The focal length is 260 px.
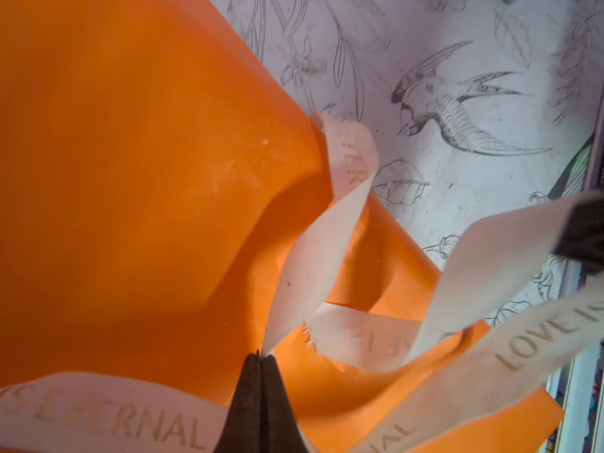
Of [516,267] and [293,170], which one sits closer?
[516,267]

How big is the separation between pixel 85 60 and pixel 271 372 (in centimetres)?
14.5

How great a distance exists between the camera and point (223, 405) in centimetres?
11.6

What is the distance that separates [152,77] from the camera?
11.3 cm

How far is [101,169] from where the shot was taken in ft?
0.344

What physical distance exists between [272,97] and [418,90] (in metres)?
0.151

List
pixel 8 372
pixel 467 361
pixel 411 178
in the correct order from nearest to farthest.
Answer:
pixel 8 372 < pixel 467 361 < pixel 411 178

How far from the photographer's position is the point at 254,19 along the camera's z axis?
191 mm

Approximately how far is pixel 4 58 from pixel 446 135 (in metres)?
0.279

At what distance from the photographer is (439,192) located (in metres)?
0.221

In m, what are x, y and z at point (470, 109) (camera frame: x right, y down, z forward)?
(0.139, -0.093, 0.246)

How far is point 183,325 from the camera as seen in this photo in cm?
11.5

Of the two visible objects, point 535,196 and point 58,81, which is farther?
point 535,196

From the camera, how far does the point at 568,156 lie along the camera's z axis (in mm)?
273

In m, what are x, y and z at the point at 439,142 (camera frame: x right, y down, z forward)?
(0.107, -0.063, 0.229)

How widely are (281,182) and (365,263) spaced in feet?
0.193

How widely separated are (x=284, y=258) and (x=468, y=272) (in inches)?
2.84

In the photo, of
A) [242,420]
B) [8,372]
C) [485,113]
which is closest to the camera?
[242,420]

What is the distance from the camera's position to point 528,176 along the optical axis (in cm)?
25.4

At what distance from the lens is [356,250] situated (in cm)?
14.1

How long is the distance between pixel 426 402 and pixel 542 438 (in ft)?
0.322

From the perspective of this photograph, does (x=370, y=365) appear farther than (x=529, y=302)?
No

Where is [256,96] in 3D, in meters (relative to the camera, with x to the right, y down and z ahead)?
(-0.024, -0.061, 0.129)
